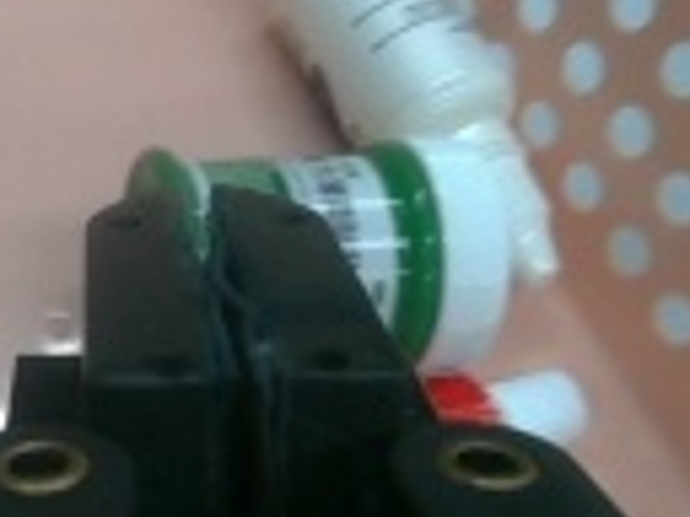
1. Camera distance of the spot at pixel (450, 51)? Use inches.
~8.8 inches.
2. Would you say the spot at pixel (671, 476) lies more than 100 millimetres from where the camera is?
Yes.
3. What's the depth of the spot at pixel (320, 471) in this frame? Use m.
~0.069 metres.
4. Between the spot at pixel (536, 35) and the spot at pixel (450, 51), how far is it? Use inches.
~0.7 inches.
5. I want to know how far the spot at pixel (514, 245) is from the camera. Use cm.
~21.7 centimetres.
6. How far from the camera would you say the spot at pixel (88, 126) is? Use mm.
~226 millimetres.
